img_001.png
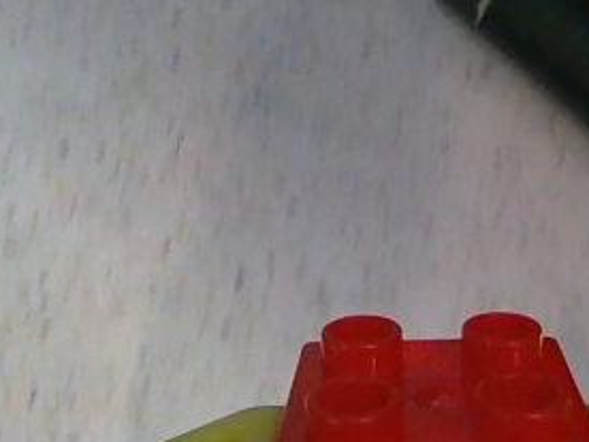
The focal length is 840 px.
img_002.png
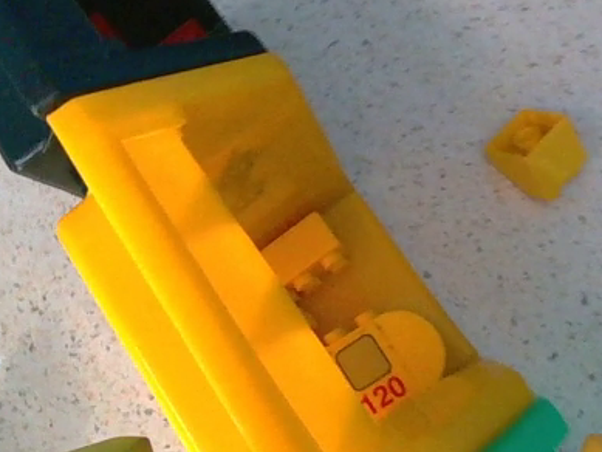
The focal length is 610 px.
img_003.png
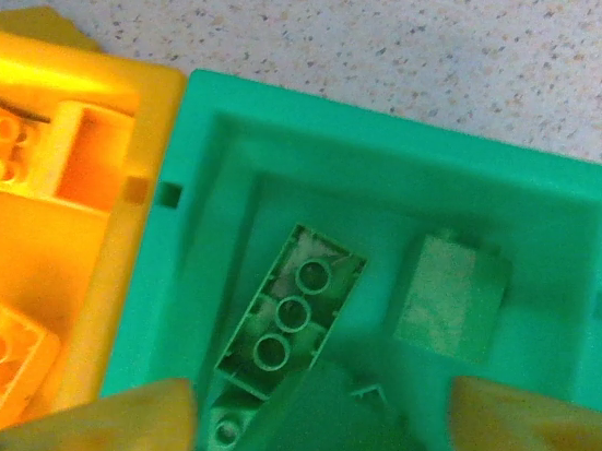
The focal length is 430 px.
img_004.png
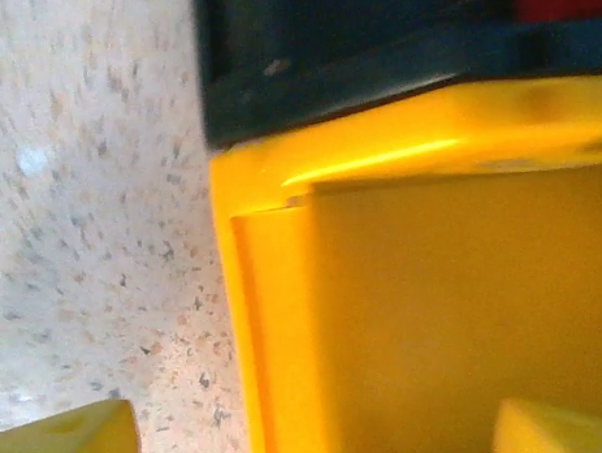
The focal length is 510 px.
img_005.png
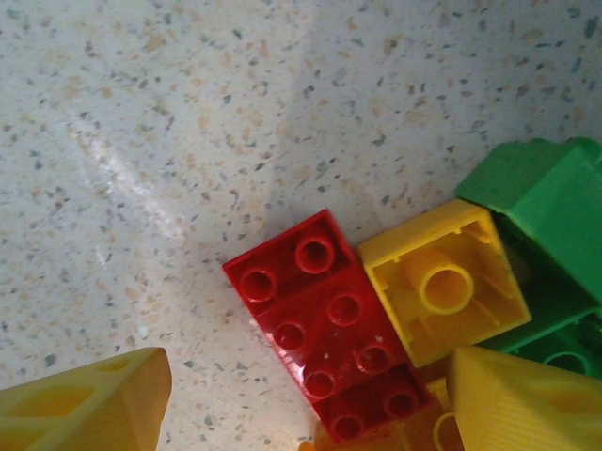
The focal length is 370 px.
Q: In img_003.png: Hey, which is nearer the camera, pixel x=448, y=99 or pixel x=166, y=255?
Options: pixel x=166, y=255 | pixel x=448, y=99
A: pixel x=166, y=255
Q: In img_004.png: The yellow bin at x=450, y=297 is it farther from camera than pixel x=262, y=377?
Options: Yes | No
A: Yes
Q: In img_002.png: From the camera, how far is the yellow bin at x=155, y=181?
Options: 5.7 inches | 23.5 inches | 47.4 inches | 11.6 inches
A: 5.7 inches
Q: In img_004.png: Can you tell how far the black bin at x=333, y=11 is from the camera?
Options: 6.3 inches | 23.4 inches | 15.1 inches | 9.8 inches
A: 6.3 inches
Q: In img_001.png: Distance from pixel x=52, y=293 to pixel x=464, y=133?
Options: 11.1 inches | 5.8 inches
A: 5.8 inches
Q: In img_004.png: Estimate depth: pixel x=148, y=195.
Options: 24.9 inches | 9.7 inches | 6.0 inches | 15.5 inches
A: 6.0 inches
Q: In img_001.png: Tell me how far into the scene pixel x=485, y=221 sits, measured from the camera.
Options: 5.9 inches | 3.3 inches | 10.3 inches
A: 10.3 inches
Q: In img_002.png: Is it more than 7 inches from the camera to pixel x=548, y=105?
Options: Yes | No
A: Yes
